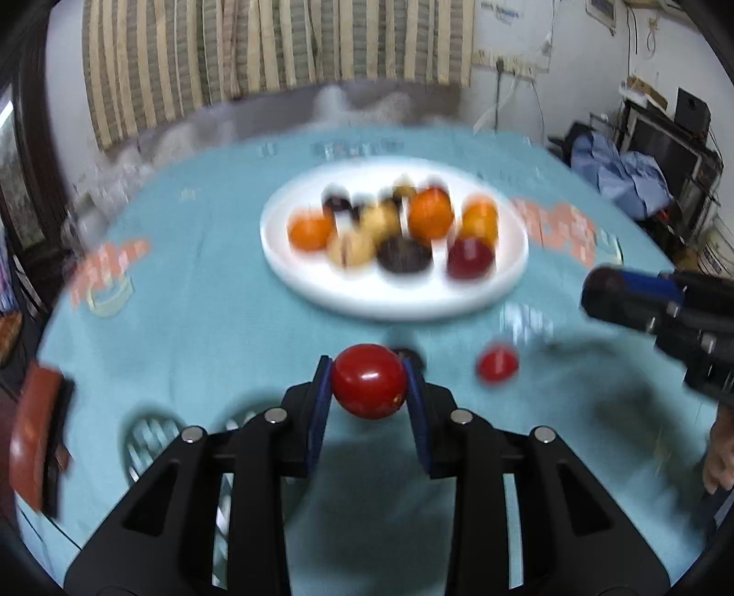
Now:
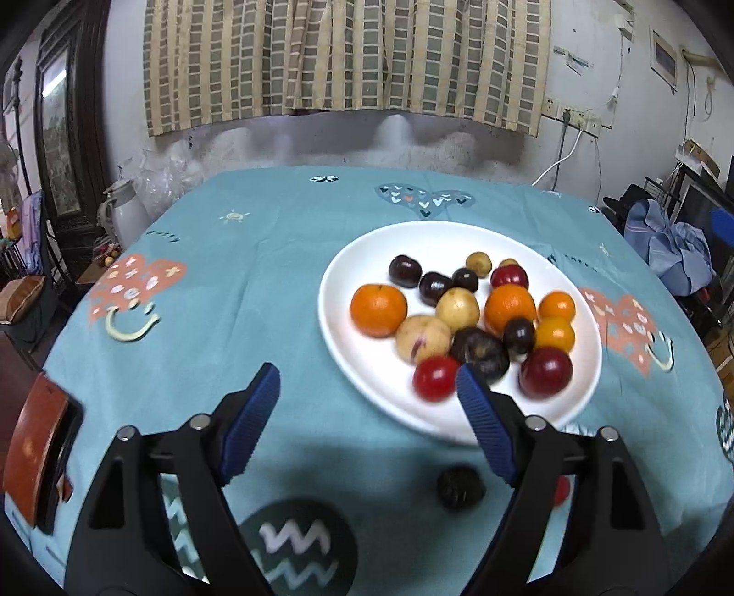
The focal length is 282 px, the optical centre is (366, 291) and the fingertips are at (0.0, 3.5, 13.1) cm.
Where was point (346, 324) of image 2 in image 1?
[287, 248]
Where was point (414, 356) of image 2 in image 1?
[344, 261]
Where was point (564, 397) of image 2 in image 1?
[487, 277]
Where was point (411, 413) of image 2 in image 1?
[348, 303]
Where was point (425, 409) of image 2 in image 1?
[359, 299]
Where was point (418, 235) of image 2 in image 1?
[343, 171]
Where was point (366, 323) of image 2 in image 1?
[300, 241]
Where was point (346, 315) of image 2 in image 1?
[286, 241]
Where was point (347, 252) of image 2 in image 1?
[281, 194]
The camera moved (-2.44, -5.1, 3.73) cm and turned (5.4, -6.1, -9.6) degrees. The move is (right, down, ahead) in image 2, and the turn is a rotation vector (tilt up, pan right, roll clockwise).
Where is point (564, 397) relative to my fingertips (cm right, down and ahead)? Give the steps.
In image 1: (487, 277)
Lens distortion: too large to triangulate
Estimated depth ≈ 16.1 cm
Right of the camera ≈ 14.8 cm
Down from the camera ≈ 7.9 cm
Offset = (right, down, depth) - fingertips = (14.8, 7.9, 16.1) - (0.0, 3.5, 13.1) = (14.8, 4.4, 3.0) cm
Between the fingers? no
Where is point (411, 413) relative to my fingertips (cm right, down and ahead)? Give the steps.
In image 1: (348, 303)
Lens distortion: too large to triangulate
Estimated depth ≈ 14.8 cm
Right of the camera ≈ 2.6 cm
Down from the camera ≈ 6.9 cm
Offset = (right, down, depth) - fingertips = (2.6, 6.9, 14.8) - (0.0, 3.5, 13.1) = (2.6, 3.4, 1.7) cm
Between the fingers? no
